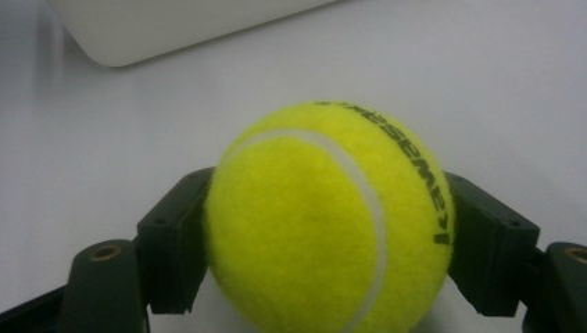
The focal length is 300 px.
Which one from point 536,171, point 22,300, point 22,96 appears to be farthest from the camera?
point 22,96

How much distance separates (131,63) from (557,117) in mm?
240

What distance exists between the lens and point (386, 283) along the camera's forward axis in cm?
6.2

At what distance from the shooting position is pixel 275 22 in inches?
8.40

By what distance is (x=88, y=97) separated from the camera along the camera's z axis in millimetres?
177

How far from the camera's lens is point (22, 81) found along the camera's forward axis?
0.19m

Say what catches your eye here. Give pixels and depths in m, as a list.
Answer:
- ball (332, 222): 0.061 m

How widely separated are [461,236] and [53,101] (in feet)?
0.71

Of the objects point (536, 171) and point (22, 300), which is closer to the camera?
point (22, 300)

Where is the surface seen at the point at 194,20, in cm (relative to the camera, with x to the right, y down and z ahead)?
(-6.0, -8.9, 18.3)

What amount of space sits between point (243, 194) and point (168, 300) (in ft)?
0.09

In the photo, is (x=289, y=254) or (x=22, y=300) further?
(x=22, y=300)

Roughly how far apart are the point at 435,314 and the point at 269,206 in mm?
80

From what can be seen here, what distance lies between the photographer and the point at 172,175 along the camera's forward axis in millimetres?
143

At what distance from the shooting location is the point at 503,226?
0.07 m

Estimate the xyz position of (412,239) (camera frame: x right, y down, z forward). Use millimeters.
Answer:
(25, 15, 62)

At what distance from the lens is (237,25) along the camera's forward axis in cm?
19.9

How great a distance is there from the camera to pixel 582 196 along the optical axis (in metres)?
0.13
